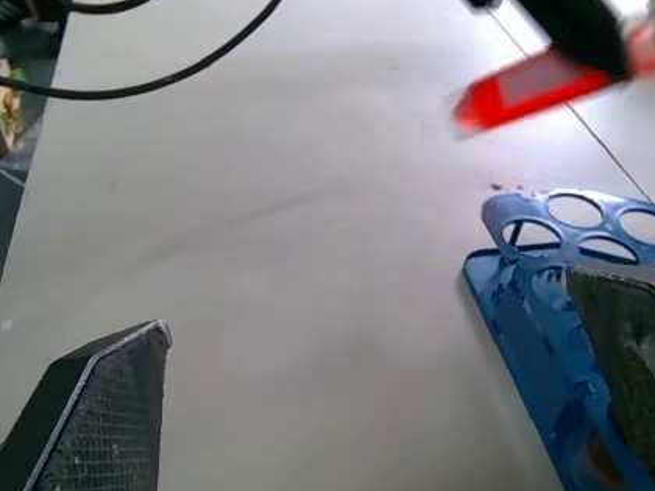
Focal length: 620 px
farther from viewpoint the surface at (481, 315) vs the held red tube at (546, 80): surface at (481, 315)
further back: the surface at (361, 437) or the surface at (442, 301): surface at (442, 301)
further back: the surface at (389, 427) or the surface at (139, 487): surface at (389, 427)
